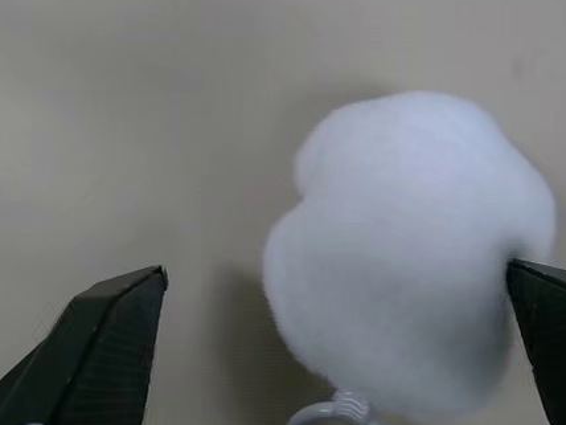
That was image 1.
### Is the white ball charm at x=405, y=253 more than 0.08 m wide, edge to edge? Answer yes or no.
no

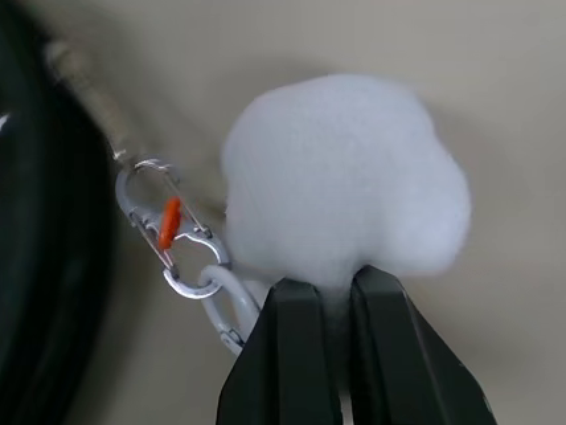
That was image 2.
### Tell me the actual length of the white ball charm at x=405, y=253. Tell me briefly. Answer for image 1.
The span of the white ball charm at x=405, y=253 along its longest direction is 0.061 m.

